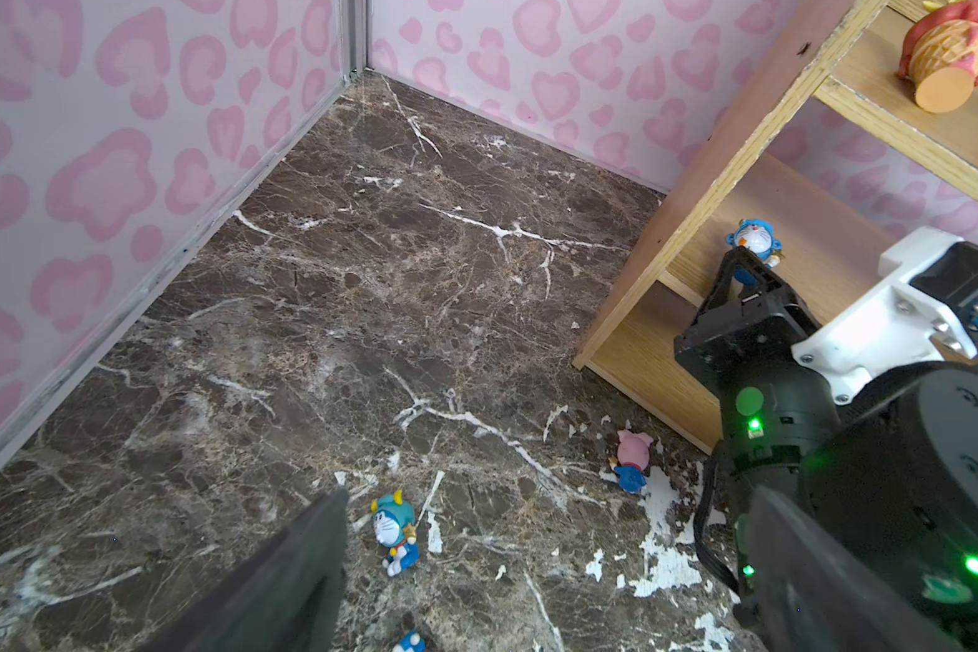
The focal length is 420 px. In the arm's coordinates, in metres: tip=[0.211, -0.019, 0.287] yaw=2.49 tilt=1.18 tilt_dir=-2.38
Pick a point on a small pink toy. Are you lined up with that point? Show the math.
Small pink toy: pixel (631, 460)
Spot straight below the gripper: (408, 598)
Offset right in the image ≈ 0.178 m
Offset up in the image ≈ 0.099 m
Image right, in the arm's axes = (cos(yaw), sin(yaw)) = (cos(2.49), sin(2.49)) = (-0.795, 0.606)
Image up, in the arm's axes = (-sin(yaw), cos(yaw)) = (-0.606, -0.795)
Move = offset right × image right + offset up × image up = 0.178 × (-0.795, 0.606) + 0.099 × (-0.606, -0.795) = (-0.202, 0.029) m
Goal = tip + move = (0.211, -0.019) + (-0.202, 0.029) = (0.009, 0.010) m
Length of the move = √((-0.202)² + 0.029²) = 0.204 m
Lined up (within 0.02 m)? 0.204 ≥ 0.02, so no
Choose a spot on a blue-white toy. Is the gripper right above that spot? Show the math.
Blue-white toy: pixel (394, 513)
Spot straight below the gripper: (408, 598)
Offset right in the image ≈ -0.021 m
Offset up in the image ≈ 0.046 m
Image right, in the arm's axes = (cos(yaw), sin(yaw)) = (cos(2.49), sin(2.49)) = (-0.795, 0.606)
Image up, in the arm's axes = (-sin(yaw), cos(yaw)) = (-0.606, -0.795)
Move = offset right × image right + offset up × image up = -0.021 × (-0.795, 0.606) + 0.046 × (-0.606, -0.795) = (-0.011, -0.049) m
Goal = tip + move = (0.211, -0.019) + (-0.011, -0.049) = (0.200, -0.068) m
Length of the move = √((-0.011)² + (-0.049)²) = 0.050 m
Lined up (within 0.02 m)? 0.050 ≥ 0.02, so no
